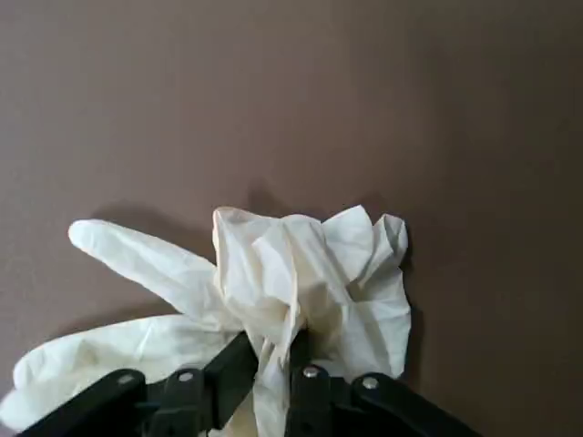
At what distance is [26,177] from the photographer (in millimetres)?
144

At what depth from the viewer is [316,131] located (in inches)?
6.46

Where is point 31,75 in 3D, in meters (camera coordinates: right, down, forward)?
(-0.109, -0.061, 0.146)

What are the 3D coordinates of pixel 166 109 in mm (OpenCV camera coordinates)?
(-55, -48, 154)

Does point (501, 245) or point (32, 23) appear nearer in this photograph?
point (32, 23)

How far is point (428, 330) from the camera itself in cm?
16.9

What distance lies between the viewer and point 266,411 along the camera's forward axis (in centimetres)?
12.1

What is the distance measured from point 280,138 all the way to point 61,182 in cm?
9.5

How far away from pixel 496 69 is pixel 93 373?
0.761ft

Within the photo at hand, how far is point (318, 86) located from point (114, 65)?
90 mm

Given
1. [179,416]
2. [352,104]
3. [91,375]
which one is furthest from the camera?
[352,104]

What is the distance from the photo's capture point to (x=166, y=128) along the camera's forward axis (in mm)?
154

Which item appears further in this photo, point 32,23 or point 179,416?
point 32,23

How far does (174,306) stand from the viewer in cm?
13.9

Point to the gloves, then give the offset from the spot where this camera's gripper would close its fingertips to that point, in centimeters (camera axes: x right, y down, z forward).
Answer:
(272, 282), offset (0.1, -3.1, -2.1)

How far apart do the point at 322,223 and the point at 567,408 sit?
16.0cm

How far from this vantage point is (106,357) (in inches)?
5.37

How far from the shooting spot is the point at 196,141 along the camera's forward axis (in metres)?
0.155
